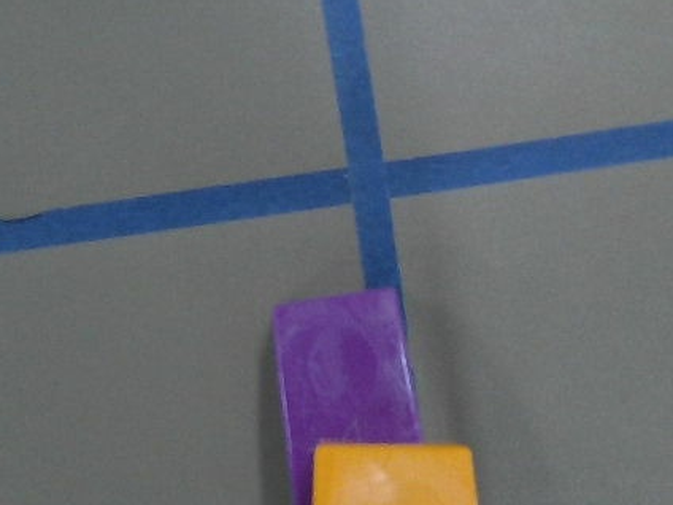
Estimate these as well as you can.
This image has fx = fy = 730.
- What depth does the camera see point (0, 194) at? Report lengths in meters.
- ~0.200 meters
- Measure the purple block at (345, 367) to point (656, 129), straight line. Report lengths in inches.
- ~4.2 inches
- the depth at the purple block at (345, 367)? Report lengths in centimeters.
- ~17.4 centimeters
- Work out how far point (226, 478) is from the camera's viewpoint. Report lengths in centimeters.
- ~19.8 centimeters
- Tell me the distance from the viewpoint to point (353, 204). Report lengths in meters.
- ~0.199 meters
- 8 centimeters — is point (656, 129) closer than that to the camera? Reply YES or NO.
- NO
